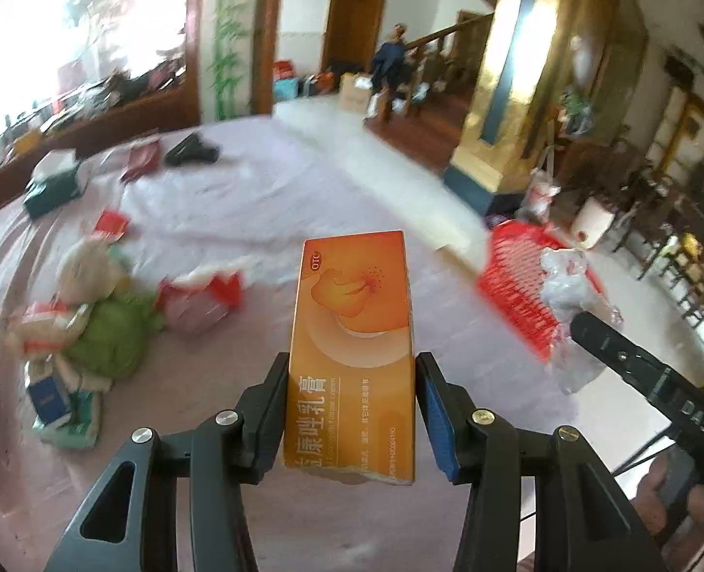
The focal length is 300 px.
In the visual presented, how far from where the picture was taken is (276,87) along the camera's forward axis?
3255mm

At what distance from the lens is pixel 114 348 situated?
188 mm

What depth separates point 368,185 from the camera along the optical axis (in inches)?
79.55

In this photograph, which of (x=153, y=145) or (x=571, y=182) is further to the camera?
(x=571, y=182)

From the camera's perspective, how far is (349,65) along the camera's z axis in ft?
12.395

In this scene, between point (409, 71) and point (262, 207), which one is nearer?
point (262, 207)

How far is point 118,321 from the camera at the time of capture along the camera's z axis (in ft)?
0.640

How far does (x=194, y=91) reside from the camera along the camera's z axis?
67.6cm

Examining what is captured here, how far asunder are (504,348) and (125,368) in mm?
362

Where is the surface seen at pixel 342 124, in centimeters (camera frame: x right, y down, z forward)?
(-11.1, -172.5, 287.7)

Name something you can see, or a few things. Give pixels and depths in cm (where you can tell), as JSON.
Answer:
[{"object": "red-and-clear wrapper", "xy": [198, 300]}, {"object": "orange medicine box", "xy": [353, 342], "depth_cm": 10.5}, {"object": "dark tissue box", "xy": [53, 187]}, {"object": "white wad", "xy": [85, 266]}, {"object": "pink-clothed table", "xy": [308, 191], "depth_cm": 42.6}, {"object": "green cloth", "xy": [108, 334], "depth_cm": 18.4}]

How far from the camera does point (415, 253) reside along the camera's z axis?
0.349 metres

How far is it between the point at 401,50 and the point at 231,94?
219.0 centimetres

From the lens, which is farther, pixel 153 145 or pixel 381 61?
pixel 381 61

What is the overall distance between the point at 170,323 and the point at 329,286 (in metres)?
0.189

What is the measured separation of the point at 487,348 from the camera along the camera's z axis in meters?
0.266

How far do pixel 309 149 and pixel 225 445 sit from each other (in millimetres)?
560

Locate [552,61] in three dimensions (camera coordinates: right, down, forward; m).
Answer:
(1.186, -1.334, 1.084)
